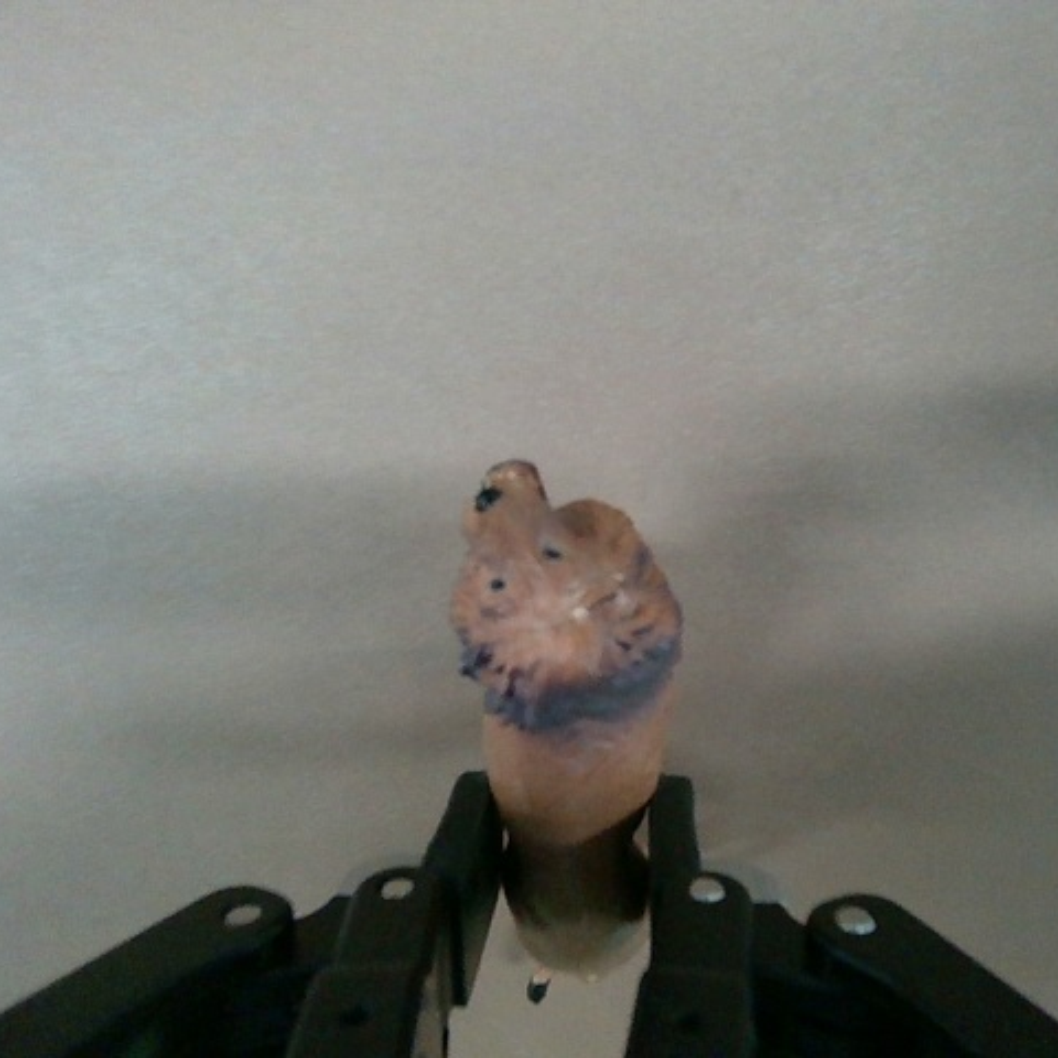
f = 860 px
I'm curious how wide the lion statue at [567, 664] is. Answer: 1.1 inches
Depth reading at the lion statue at [567, 664]? Answer: 4.3 inches
